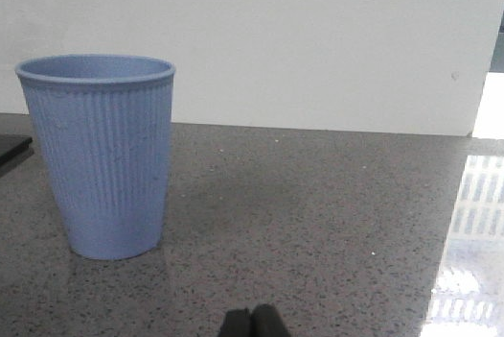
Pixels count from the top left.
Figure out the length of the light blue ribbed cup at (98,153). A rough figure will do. 122 mm.
